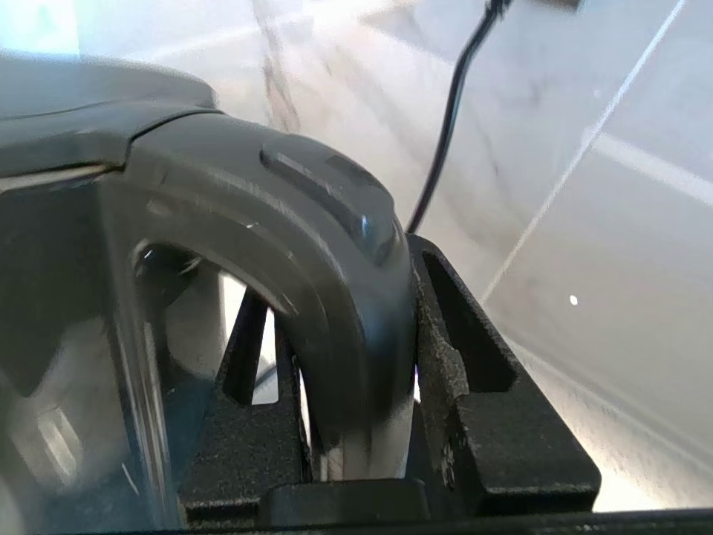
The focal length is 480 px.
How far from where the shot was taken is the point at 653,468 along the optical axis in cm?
34.4

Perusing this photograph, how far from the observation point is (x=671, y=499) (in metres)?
0.34

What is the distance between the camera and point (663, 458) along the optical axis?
342mm

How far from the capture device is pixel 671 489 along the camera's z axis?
342mm

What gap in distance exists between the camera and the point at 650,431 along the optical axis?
33.9cm

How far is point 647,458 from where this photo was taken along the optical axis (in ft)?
1.13
